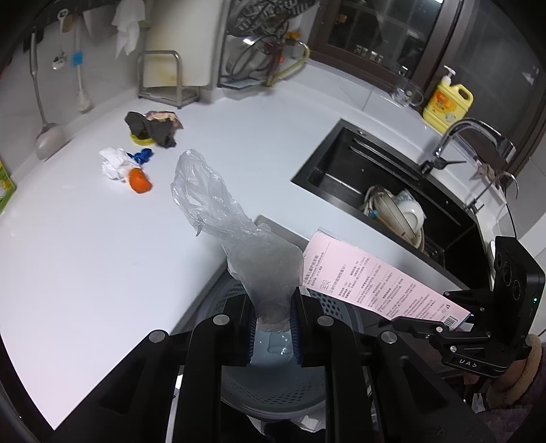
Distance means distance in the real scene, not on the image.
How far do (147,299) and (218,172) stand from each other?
0.756 ft

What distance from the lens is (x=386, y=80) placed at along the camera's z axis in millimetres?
576

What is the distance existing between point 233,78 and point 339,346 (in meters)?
0.647

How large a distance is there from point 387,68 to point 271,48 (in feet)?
1.655

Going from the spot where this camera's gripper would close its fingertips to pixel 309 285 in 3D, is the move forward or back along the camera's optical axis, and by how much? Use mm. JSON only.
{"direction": "forward", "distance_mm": 58}

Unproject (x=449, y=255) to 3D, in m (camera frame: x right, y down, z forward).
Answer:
(0.708, 0.111, 0.615)

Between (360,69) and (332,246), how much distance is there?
818mm

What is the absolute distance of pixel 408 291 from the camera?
0.500 ft

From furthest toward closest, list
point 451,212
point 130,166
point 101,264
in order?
point 451,212 → point 130,166 → point 101,264

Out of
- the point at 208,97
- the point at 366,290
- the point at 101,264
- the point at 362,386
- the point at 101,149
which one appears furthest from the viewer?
the point at 208,97

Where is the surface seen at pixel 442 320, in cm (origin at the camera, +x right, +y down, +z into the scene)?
(16.5, 9.0, 13.8)

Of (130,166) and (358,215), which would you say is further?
(358,215)

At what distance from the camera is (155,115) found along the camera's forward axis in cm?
36.0

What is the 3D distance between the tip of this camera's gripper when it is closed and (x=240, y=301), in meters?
0.042

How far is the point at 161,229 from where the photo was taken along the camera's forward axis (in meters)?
0.253

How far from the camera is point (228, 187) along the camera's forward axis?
0.321 m

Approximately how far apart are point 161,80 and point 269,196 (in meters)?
0.475

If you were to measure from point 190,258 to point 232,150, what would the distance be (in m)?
0.234

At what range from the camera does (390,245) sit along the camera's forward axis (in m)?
0.327

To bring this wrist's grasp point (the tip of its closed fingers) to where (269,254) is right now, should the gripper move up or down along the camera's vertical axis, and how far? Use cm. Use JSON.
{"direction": "up", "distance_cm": 2.2}

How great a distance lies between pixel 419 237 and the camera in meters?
0.543

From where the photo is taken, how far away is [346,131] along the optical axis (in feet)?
1.928

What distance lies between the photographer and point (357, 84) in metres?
0.553

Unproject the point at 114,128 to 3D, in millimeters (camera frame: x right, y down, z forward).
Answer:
(-396, -246, 364)

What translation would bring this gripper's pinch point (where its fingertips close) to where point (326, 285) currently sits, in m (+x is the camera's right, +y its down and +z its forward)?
(0.048, 0.018, 0.053)

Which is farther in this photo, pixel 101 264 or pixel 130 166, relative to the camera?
pixel 130 166

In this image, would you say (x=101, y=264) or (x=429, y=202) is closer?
(x=101, y=264)
